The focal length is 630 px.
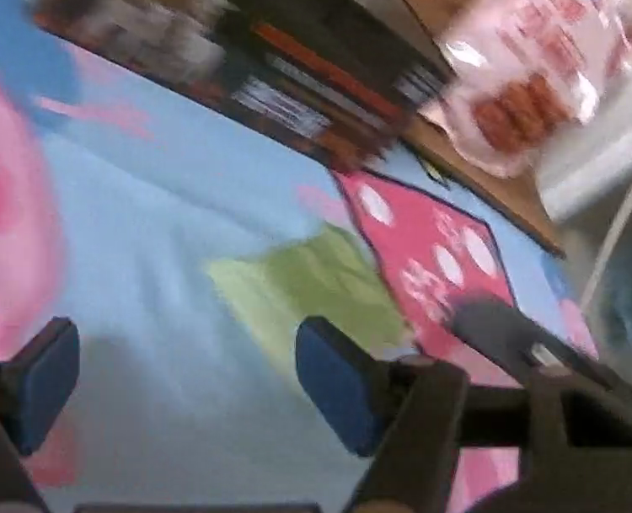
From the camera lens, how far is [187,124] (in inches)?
10.30

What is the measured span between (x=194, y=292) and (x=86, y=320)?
47 mm

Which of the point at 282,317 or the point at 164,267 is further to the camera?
the point at 282,317

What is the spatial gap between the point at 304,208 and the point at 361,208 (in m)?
0.056

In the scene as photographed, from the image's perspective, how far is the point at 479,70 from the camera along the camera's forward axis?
1.582 feet

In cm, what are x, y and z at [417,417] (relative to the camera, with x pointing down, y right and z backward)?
(2.3, 1.5, -8.6)

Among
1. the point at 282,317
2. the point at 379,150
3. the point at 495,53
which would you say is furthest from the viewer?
the point at 495,53

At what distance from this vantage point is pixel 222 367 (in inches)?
8.07

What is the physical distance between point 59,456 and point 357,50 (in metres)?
0.214

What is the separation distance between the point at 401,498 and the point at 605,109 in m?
0.769

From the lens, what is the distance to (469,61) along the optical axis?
480 millimetres

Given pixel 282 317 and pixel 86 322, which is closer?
pixel 86 322

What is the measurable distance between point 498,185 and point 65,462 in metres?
0.500

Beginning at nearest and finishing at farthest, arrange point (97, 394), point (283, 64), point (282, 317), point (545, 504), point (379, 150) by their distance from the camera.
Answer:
point (545, 504)
point (97, 394)
point (282, 317)
point (283, 64)
point (379, 150)

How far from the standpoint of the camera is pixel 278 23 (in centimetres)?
25.3

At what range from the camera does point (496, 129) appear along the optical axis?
524 millimetres

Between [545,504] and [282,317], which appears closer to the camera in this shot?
[545,504]

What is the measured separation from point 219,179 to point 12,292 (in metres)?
0.117

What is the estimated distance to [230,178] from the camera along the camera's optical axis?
10.41 inches

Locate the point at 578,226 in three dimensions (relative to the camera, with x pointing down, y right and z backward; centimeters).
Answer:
(-3.1, 34.5, -77.0)

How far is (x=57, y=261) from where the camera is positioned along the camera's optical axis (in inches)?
6.89

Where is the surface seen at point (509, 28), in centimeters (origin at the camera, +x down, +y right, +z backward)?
(-17.3, 15.9, -45.7)

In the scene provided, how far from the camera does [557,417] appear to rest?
86mm
